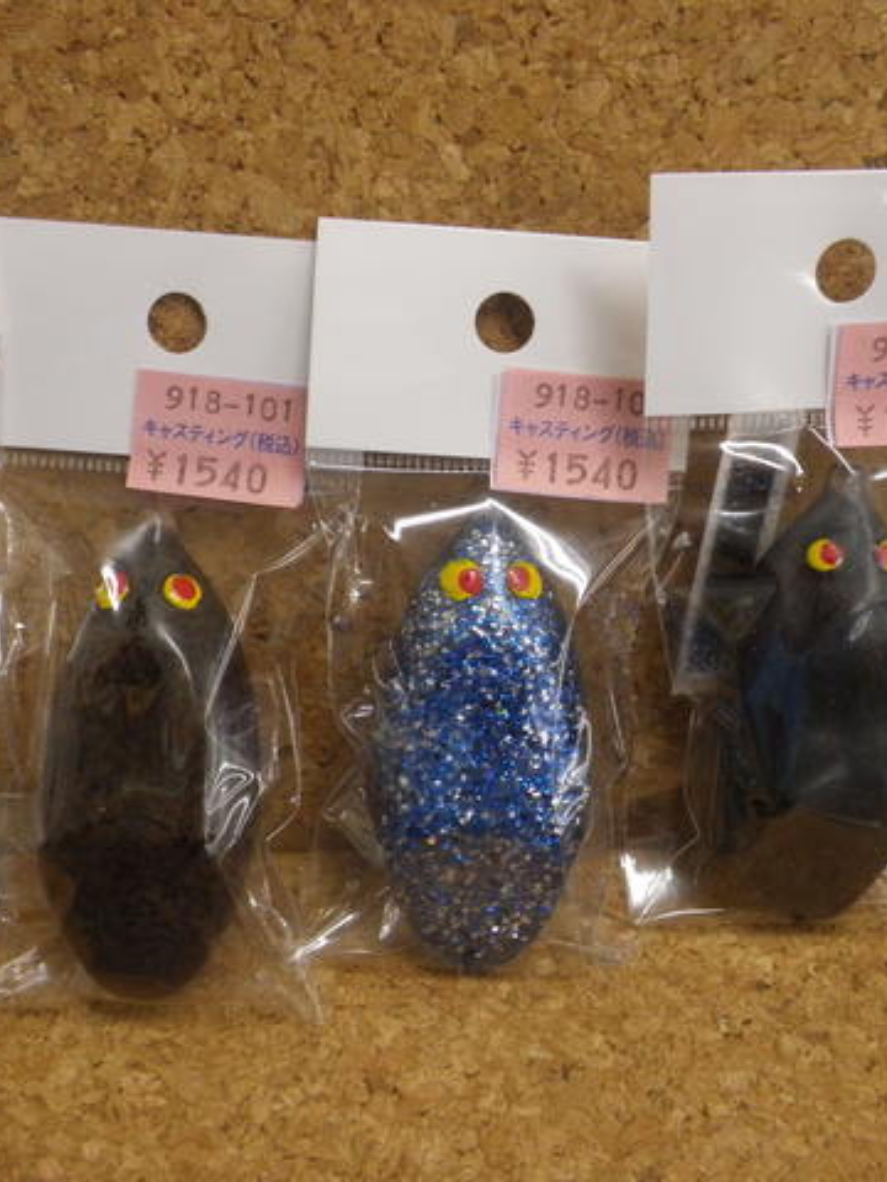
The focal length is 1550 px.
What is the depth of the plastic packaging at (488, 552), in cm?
20.4
